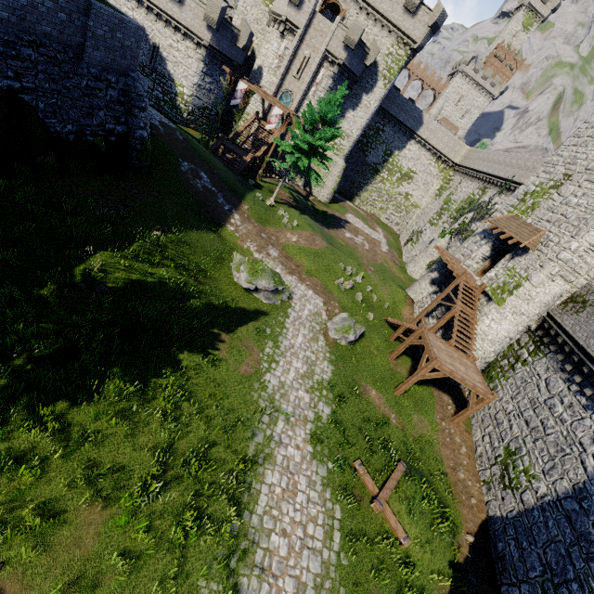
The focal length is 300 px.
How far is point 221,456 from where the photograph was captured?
9.49 m

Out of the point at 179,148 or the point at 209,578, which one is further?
the point at 179,148

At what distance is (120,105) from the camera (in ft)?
48.1

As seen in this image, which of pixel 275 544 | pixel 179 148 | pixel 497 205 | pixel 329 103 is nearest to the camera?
pixel 275 544

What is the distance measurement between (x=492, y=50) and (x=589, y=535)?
9165 centimetres

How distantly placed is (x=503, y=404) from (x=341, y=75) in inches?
1411

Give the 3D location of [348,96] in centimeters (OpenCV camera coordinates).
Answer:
(636, -2480, 3666)

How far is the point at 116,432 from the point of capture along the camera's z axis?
843 cm

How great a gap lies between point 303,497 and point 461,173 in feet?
154

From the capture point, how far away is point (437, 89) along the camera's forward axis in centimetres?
7150

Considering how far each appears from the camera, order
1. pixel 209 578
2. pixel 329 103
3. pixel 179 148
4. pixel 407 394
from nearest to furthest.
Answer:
pixel 209 578 < pixel 407 394 < pixel 179 148 < pixel 329 103

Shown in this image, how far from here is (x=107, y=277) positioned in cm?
1120

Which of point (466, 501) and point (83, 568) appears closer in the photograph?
point (83, 568)

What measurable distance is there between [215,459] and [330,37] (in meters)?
39.5

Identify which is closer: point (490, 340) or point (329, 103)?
point (490, 340)

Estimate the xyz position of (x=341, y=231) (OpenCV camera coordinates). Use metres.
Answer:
(5.33, -7.92, 35.94)

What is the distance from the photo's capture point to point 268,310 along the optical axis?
16.7m

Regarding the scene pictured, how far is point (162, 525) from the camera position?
7.48 m

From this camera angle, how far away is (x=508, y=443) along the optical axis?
14.9 m

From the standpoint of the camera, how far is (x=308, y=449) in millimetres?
11414

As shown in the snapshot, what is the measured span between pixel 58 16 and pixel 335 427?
1860cm

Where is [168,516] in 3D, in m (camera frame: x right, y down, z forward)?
(-3.32, 5.67, 7.67)

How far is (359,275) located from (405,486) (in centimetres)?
1692
